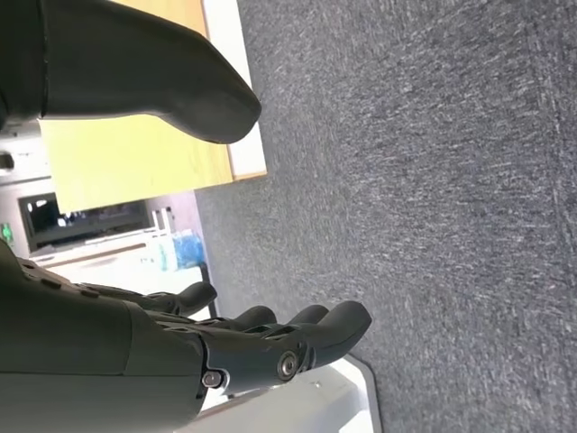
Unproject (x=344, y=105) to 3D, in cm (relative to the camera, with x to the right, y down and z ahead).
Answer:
(16.3, -32.7, 117.3)

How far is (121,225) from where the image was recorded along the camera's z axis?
463.6 cm

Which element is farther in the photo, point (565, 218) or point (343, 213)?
point (343, 213)

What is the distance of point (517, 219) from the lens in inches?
30.02

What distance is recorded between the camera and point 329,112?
1247mm

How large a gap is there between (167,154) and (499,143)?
1.344 m

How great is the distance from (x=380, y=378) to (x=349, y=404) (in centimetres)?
17.8

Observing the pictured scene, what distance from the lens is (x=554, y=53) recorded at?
66.0 cm

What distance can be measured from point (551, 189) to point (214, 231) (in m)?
2.263

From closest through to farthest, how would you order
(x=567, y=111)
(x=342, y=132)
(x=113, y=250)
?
(x=567, y=111) < (x=342, y=132) < (x=113, y=250)

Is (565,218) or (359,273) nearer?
(565,218)

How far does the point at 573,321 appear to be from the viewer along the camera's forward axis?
71.1 centimetres

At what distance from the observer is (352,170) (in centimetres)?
119.7

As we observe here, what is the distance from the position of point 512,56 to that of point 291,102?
0.831m

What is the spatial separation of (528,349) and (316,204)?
78.8cm

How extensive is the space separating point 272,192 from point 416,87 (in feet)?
3.007

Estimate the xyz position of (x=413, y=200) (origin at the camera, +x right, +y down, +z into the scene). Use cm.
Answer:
(30.7, -3.9, 99.8)

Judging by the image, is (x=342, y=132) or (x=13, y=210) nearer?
(x=342, y=132)

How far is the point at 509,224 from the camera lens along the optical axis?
781mm

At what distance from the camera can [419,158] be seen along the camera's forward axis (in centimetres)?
95.1

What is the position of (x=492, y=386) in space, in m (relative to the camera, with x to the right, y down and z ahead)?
(0.450, 0.377, 0.896)

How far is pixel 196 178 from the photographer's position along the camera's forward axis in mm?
1773

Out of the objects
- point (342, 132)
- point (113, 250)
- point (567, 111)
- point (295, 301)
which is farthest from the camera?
point (113, 250)
